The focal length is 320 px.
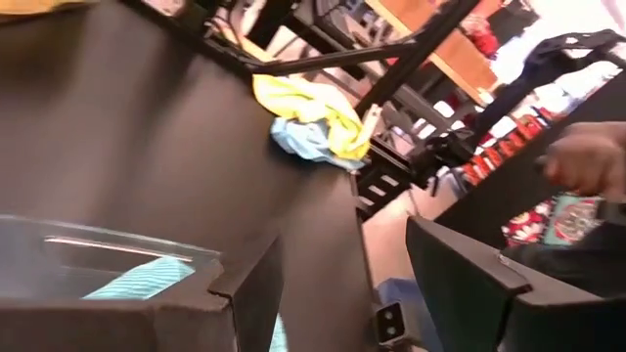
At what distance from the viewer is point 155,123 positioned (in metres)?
0.380

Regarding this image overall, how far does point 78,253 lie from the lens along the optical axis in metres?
0.244

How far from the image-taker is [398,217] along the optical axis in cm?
248.3

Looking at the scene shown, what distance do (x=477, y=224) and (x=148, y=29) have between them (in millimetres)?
2238

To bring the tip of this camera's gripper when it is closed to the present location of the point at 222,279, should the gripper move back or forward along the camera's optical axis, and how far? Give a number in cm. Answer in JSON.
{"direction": "back", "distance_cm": 4.6}

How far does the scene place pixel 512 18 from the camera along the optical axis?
2836 mm

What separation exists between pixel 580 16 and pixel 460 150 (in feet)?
13.628

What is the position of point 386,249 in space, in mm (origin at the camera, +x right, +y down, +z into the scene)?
(468, 464, 2086)

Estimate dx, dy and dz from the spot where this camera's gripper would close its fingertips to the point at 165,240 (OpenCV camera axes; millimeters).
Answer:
(-150, 38, 186)

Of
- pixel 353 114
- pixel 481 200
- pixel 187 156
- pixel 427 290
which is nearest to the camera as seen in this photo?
pixel 427 290

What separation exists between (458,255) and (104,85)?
1.394 ft

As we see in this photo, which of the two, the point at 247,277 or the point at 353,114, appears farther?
the point at 353,114

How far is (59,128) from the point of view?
298 mm

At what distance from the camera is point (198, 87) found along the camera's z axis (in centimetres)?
48.1

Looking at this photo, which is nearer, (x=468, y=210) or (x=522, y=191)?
(x=522, y=191)

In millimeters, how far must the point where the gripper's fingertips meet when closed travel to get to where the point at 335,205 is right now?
400

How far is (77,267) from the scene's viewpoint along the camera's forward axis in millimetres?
238

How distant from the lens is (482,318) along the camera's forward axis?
6.6 cm

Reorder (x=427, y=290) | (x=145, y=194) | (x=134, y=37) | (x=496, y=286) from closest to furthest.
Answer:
(x=496, y=286) < (x=427, y=290) < (x=145, y=194) < (x=134, y=37)

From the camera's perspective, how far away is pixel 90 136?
314 millimetres

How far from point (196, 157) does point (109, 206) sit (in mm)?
122

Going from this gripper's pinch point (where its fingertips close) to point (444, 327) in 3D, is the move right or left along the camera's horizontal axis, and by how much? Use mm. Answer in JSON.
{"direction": "right", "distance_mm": 23}

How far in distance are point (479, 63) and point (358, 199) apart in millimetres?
2214

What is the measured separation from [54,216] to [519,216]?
2202 millimetres

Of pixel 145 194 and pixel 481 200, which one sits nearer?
pixel 145 194

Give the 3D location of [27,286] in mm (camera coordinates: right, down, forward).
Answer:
(-196, 73, 213)

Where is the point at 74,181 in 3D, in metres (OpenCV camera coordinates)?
(-0.212, 0.002, 0.276)
